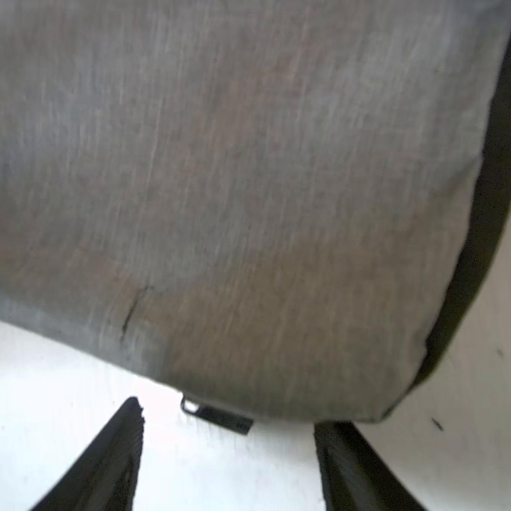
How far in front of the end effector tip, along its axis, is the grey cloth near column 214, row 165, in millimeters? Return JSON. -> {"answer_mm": 40}
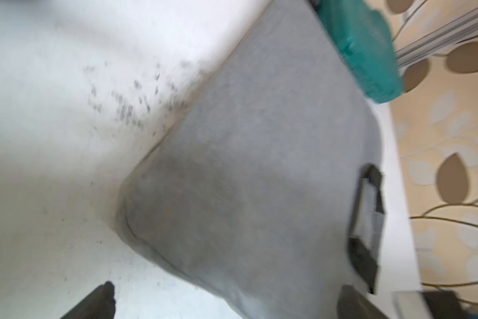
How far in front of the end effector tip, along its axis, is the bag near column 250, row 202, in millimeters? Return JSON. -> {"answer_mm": 100}
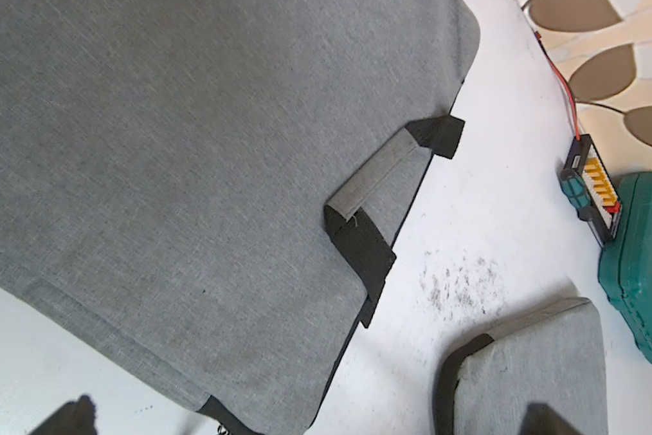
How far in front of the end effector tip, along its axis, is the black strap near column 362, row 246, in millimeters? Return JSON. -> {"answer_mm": 183}
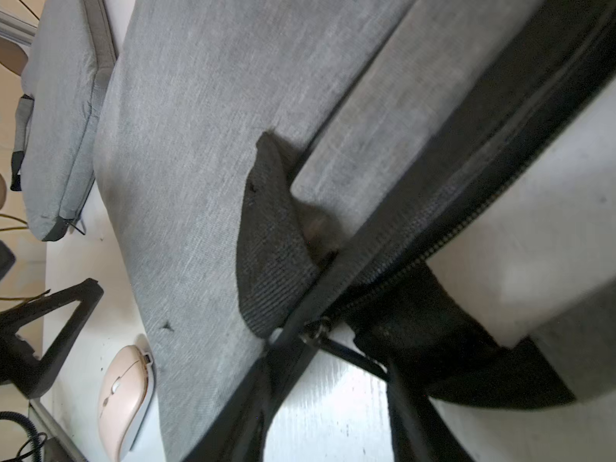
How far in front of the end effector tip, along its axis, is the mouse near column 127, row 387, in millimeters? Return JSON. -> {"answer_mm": 88}
